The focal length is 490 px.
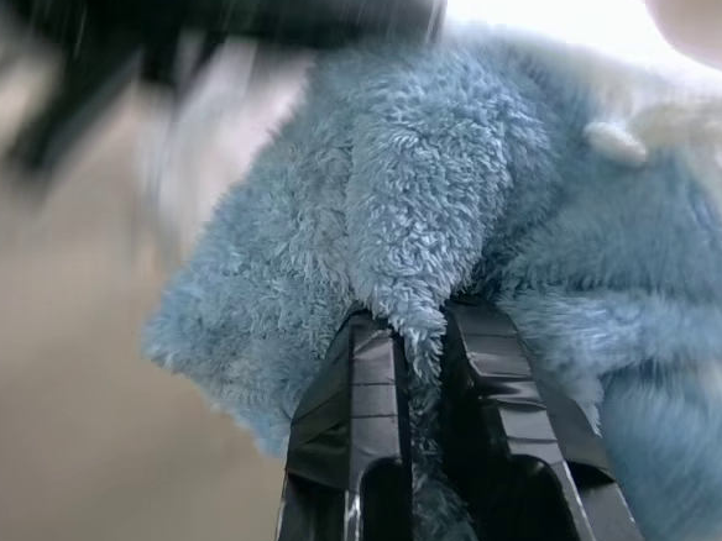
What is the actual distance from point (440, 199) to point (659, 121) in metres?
0.041

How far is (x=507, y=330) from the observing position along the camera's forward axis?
73mm

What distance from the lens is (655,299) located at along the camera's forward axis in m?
0.080

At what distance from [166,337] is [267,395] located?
0.082 ft

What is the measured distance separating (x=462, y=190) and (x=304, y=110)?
0.126 feet

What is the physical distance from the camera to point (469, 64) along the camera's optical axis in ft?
0.308

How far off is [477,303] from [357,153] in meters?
0.036

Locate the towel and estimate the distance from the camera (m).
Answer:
(392, 213), 0.085 m

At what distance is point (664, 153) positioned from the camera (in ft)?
0.271

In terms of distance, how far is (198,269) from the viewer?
0.103 metres

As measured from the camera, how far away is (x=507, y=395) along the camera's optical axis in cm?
6.2

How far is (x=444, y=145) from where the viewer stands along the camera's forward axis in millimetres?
88

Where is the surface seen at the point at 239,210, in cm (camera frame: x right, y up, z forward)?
(-2.6, 1.3, 10.4)

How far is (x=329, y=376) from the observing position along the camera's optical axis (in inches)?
2.79

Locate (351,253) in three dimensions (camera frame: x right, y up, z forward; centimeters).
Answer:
(-0.2, 0.3, 9.0)
